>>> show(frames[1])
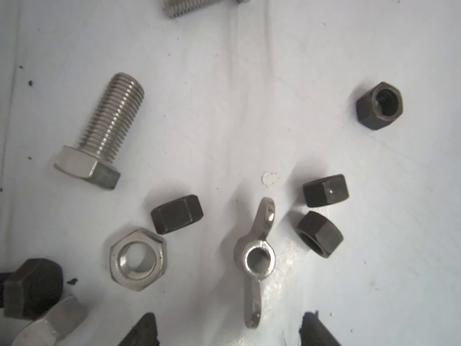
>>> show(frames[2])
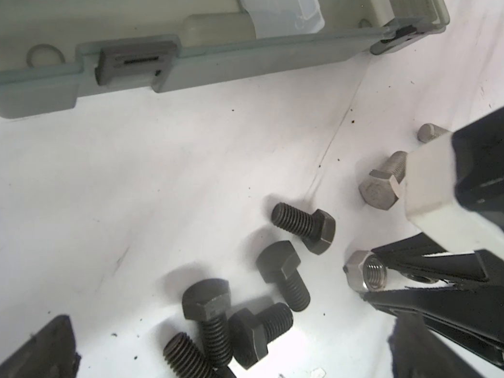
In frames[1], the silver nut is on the left.
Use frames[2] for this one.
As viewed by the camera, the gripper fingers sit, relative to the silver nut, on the left.
